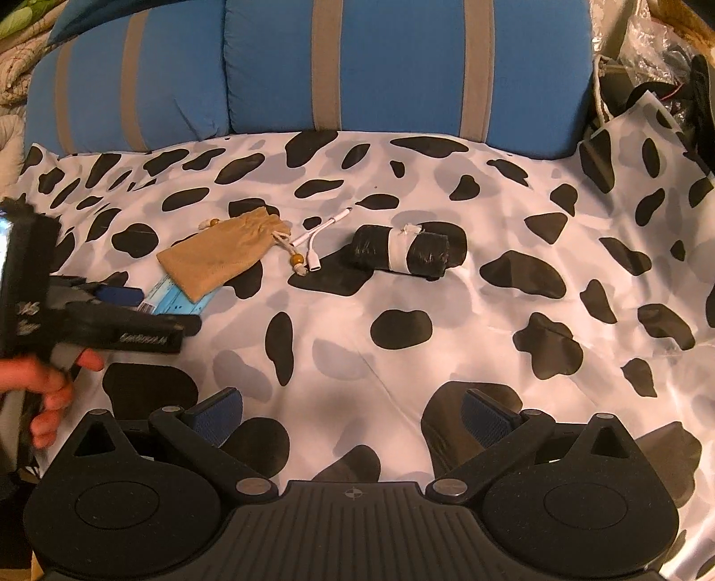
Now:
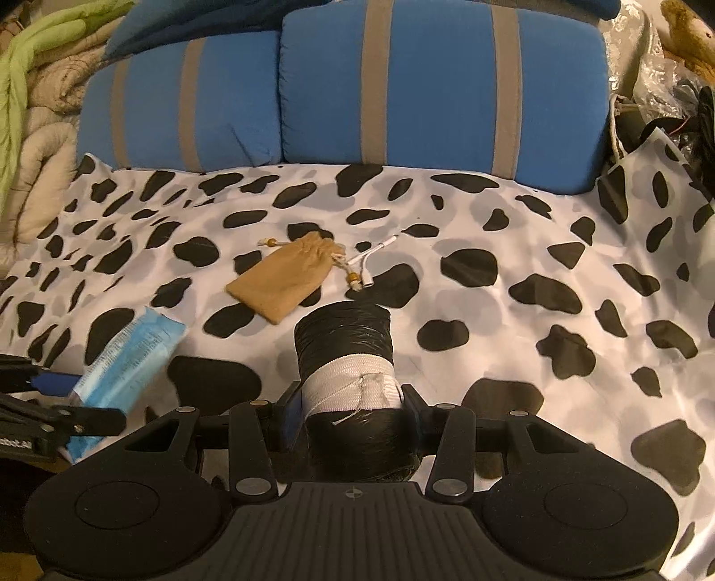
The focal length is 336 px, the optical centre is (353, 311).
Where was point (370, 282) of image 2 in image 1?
[317, 265]
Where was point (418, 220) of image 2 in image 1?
[376, 189]
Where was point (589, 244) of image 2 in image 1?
[571, 214]
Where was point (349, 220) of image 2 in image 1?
[297, 193]
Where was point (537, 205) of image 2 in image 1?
[512, 171]
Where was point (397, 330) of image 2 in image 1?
[347, 323]
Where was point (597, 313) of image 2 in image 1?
[582, 295]
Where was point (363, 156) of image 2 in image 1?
[315, 121]
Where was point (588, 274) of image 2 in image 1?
[571, 249]
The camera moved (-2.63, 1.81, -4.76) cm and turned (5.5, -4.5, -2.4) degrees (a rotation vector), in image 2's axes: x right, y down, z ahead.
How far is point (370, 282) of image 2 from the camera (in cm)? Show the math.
Match in image 1: (317, 265)
Lens distortion: small
Without the rotation = (317, 265) rotated by (-5.5, 4.5, 2.4) degrees = (345, 297)
Disparity in x = 345 - 370 = -25 px
Pixels from centre = 345 - 353 = -8 px
Depth = (focal length * move right - pixels from centre * move ahead) / disparity = (336 * (-2.63) - (-8) * (-4.76)) / (-25) = (-883.68 - 38.08) / (-25) = -921.76 / (-25) = 36.9 cm
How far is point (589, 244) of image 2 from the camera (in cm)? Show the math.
Match in image 1: (571, 214)
Lens distortion: too large to triangulate
Estimated depth: about 37.8 cm
